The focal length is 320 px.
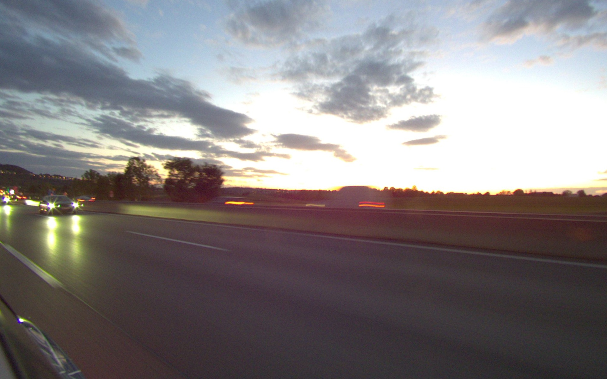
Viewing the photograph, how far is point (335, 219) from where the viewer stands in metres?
11.3

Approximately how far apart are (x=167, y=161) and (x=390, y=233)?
61424mm

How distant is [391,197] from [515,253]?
1575 cm

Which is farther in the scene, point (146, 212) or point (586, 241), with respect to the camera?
point (146, 212)

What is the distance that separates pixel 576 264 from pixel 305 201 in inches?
1266

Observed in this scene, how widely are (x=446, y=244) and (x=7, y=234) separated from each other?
16146 millimetres

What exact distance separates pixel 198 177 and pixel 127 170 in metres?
28.1

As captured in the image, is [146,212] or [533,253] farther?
[146,212]

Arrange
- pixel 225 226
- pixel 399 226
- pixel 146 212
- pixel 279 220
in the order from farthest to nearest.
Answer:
pixel 146 212 → pixel 225 226 → pixel 279 220 → pixel 399 226

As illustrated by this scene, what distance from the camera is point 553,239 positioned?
7273 millimetres

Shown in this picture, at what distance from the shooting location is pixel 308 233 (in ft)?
37.5

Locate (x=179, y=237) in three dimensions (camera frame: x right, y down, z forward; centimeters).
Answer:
(-414, 164, 1096)

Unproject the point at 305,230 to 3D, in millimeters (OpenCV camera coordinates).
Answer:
(271, 1556, 11904)

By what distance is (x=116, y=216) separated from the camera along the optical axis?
22877mm

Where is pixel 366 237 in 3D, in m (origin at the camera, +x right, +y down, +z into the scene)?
(2.18, 1.52, 10.17)

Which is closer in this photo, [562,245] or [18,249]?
[562,245]

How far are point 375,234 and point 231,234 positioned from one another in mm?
5054

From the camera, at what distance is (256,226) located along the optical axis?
13.7m

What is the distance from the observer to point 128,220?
1894 cm

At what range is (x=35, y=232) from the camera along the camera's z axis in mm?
12737

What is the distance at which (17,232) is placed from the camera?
12981 millimetres

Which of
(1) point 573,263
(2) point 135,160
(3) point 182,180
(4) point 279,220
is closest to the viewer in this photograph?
(1) point 573,263

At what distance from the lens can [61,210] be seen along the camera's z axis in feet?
86.3
